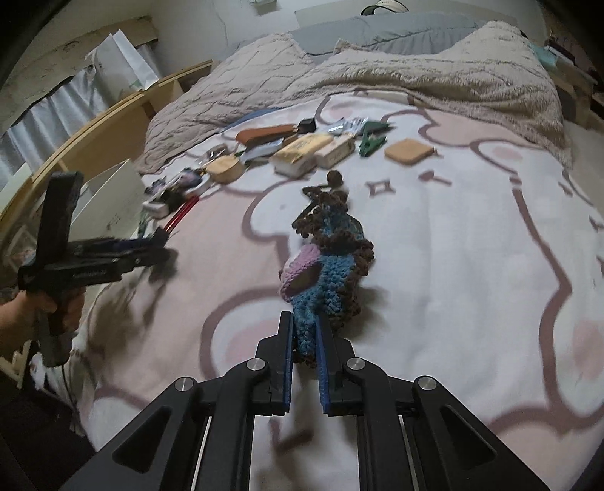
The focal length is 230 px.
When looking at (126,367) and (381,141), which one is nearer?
(126,367)

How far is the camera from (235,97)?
1.847 feet

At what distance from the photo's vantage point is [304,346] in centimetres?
10.9

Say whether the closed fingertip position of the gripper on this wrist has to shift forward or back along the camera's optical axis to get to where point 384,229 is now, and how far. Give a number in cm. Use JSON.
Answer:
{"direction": "forward", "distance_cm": 4.5}

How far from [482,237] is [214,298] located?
0.219 m

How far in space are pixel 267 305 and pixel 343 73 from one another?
0.501 m

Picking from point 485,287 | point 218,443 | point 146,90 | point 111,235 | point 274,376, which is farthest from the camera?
point 146,90

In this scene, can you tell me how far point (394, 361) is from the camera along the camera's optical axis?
0.112 m

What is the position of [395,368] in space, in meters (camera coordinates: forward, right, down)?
(0.110, 0.049, 0.058)

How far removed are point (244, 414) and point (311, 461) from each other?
0.240 ft

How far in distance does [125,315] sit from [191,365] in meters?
0.144

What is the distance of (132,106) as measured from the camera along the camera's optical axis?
2.236ft

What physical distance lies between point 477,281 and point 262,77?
2.526ft

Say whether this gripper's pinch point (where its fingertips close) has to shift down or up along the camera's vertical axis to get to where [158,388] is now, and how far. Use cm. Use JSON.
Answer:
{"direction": "down", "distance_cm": 6.3}

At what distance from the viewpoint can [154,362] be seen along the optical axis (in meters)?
0.154

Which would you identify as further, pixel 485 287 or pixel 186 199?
pixel 186 199

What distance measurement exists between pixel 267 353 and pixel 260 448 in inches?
2.76

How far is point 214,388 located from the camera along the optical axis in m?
0.067

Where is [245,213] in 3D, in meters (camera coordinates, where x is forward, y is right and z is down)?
(0.254, -0.066, -0.053)

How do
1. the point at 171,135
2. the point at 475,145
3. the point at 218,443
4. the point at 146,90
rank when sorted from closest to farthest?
the point at 218,443, the point at 475,145, the point at 171,135, the point at 146,90

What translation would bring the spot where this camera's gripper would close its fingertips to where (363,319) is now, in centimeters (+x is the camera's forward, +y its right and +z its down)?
(0.6, 3.5, -0.1)

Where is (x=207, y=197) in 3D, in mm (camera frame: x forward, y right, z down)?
(330, -149, -97)

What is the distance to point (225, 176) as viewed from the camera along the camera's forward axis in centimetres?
32.5

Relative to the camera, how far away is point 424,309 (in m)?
0.125

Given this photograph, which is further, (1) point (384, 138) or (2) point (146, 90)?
(2) point (146, 90)

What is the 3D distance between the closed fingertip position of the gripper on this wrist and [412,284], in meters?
0.072

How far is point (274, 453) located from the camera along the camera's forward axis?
94 mm
